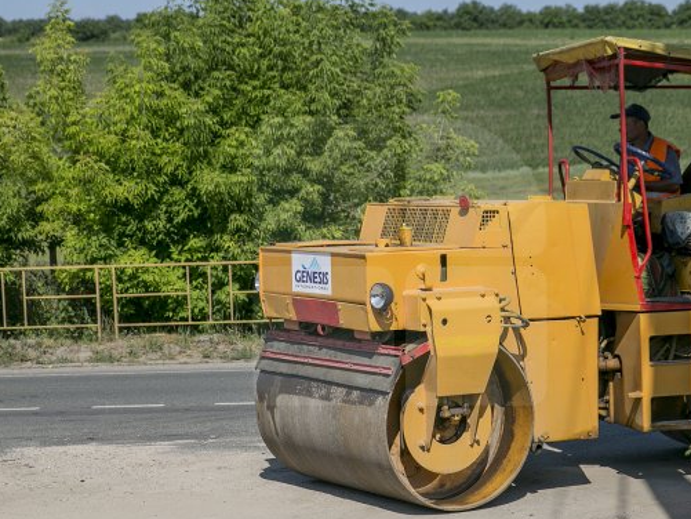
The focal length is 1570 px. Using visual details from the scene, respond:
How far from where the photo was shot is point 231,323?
2150cm

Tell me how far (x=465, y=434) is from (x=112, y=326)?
12.7 meters

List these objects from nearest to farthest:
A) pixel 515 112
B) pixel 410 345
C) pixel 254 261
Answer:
pixel 410 345 → pixel 254 261 → pixel 515 112

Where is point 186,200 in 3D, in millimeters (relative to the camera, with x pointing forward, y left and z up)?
(22326, 2239, 828)

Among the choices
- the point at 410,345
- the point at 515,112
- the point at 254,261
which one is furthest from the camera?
the point at 515,112

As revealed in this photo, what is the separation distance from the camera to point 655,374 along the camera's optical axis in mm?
9991

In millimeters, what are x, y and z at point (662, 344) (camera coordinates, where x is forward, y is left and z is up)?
(10168, -2062, -552)

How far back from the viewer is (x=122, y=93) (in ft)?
72.7

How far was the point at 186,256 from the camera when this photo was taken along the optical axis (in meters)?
22.5

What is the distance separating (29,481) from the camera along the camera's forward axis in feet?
35.7

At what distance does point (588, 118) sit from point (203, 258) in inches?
2031

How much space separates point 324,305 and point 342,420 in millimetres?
757

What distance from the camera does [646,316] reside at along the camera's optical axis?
994 centimetres

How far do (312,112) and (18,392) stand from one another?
774cm

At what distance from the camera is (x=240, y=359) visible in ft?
61.3

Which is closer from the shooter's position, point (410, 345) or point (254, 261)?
point (410, 345)

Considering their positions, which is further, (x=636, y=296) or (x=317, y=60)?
(x=317, y=60)

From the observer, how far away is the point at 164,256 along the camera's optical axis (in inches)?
895

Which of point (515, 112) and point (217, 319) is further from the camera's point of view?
point (515, 112)

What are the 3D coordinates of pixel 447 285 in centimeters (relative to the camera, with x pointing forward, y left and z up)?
(941, -61, -15)

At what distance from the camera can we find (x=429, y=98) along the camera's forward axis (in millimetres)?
68049

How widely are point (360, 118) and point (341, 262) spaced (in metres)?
14.0

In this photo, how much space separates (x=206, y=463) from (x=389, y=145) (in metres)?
11.7
